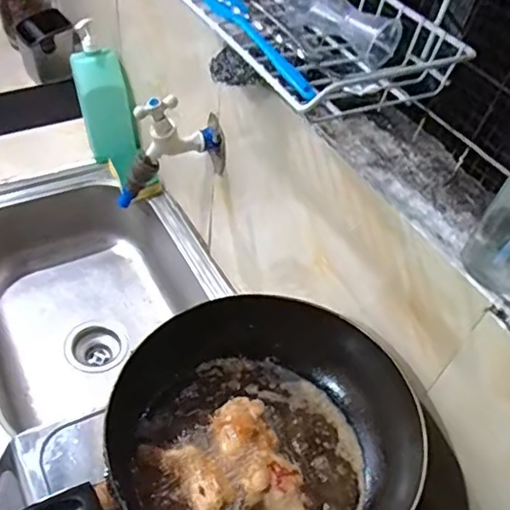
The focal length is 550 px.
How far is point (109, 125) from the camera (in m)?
0.998
